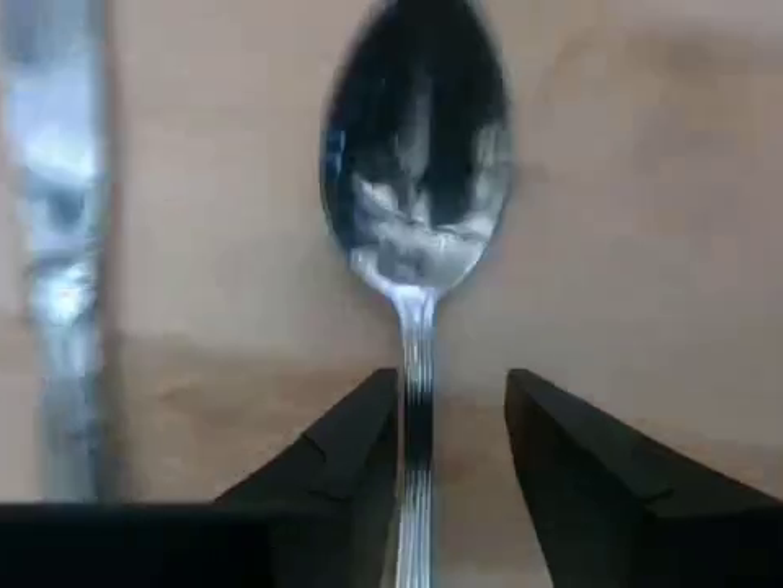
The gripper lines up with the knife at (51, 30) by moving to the left.
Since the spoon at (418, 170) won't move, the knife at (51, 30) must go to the right in the image to meet it.
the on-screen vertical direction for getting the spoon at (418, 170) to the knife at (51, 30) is up
